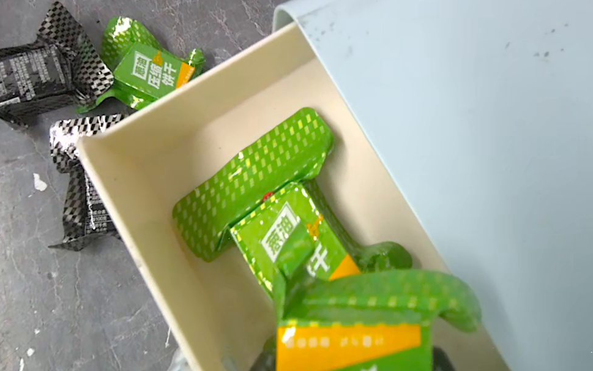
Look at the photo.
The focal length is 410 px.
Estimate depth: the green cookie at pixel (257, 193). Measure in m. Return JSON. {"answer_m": 0.163}
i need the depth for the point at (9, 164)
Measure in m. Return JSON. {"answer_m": 0.278}
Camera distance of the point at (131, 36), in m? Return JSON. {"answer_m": 0.289}
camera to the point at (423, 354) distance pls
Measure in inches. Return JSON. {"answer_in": 3.3}
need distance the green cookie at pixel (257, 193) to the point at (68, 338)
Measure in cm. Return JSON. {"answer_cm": 16.6}
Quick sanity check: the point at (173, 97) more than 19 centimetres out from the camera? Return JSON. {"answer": false}
